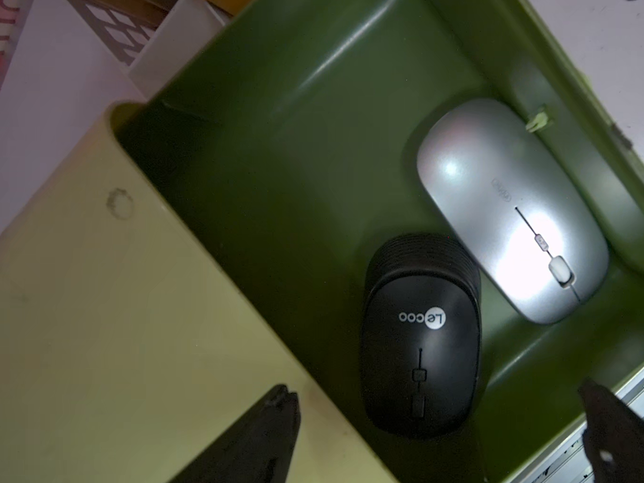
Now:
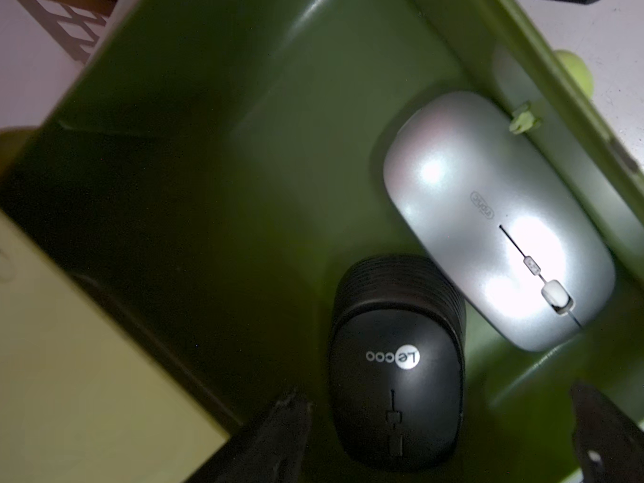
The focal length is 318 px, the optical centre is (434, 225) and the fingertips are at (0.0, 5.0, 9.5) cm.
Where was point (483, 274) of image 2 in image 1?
[500, 251]
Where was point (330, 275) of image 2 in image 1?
[362, 254]
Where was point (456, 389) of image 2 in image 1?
[474, 352]
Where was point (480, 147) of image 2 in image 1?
[499, 144]
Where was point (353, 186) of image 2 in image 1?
[384, 178]
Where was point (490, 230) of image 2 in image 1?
[507, 211]
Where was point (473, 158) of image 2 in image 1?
[494, 152]
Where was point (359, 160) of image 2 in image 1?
[393, 154]
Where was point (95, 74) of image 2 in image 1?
[194, 66]
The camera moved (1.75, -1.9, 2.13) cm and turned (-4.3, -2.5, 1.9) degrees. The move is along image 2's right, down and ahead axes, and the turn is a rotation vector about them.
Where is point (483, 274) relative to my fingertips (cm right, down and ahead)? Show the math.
Match in image 1: (500, 251)
Lens distortion: small
Corrected for the turn = (500, 251) rotated by (4.3, 2.5, -1.9) degrees = (515, 225)
Shift in y = 225 - 274 = -49 px
Pixels from centre = 225 - 225 = 0 px
Depth = (focal length * move down - pixels from centre * move ahead) / shift = (318 * (-1.9) - 0 * 2.13) / (-49) = (-604.2 - 0) / (-49) = -604.2 / (-49) = 12.3 cm
Right of the camera = (x - centre x) * depth / focal length = (483 - 434) * 12.3 / 318 = 1.9 cm
Down from the camera = (y - centre y) * depth / focal length = (274 - 225) * 12.3 / 318 = 1.9 cm
Offset = (right, down, depth) - fingertips = (1.9, 1.9, 12.3) - (0.0, 5.0, 9.5) = (1.9, -3.1, 2.8) cm
Between the fingers? no
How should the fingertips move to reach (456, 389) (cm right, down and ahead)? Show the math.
Match in image 1: (474, 352)
Lens distortion: small
Corrected for the turn = (474, 352) rotated by (4.3, 2.5, -1.9) degrees = (491, 324)
Shift in y = 324 - 389 = -65 px
Pixels from centre = 324 - 225 = 99 px
Depth = (focal length * move down - pixels from centre * move ahead) / shift = (318 * (-1.9) - 99 * 2.13) / (-65) = (-604.2 - 210.87) / (-65) = -815.07 / (-65) = 12.5 cm
Right of the camera: about 0.9 cm
Down from the camera: about 6.0 cm
Offset = (right, down, depth) - fingertips = (0.9, 6.0, 12.5) - (0.0, 5.0, 9.5) = (0.9, 1.0, 3.0) cm
Between the fingers? no
